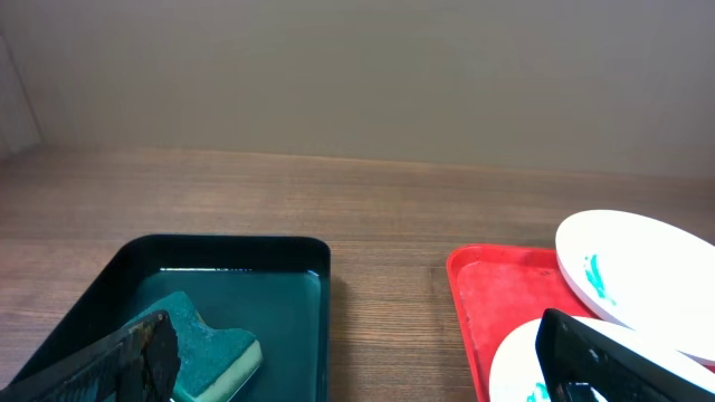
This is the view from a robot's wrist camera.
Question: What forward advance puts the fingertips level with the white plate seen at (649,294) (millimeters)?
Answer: ~208mm.

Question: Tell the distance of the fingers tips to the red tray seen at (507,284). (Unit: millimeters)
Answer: ~310mm.

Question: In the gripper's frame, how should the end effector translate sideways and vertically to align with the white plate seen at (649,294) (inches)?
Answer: Right: 11.3in; down: 6.5in.

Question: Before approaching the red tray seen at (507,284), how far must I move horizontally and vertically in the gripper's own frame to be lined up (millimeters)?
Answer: Right: 150mm; down: 161mm.

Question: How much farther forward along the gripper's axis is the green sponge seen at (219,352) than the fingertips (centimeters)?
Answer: ~10.3cm.

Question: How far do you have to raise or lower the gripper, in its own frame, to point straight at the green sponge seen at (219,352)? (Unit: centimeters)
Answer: Down: 12.6cm.

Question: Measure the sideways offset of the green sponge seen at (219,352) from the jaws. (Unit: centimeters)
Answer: Left: 9.3cm.

